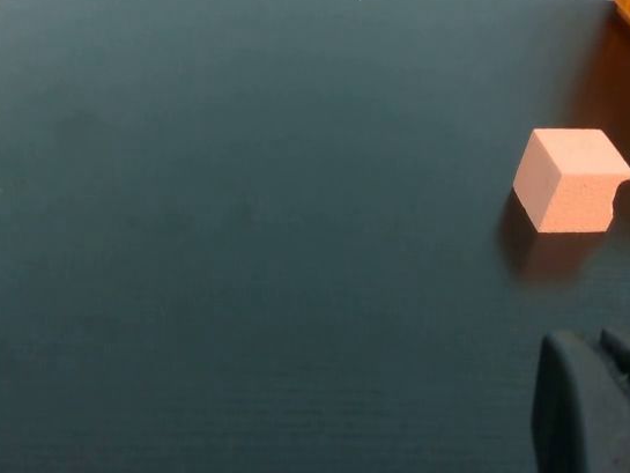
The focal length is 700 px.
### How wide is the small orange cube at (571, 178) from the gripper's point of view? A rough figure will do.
Something like 2 in.

